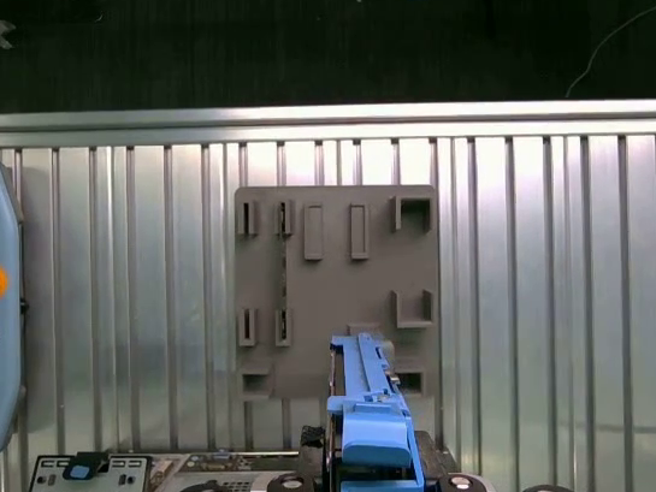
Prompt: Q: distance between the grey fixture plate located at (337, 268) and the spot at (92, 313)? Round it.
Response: approx. 26 centimetres

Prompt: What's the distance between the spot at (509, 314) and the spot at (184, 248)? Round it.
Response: approx. 35 centimetres

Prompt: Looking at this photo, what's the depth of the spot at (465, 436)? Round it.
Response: approx. 49 centimetres

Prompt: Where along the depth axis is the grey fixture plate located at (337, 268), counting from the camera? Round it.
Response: approx. 48 centimetres

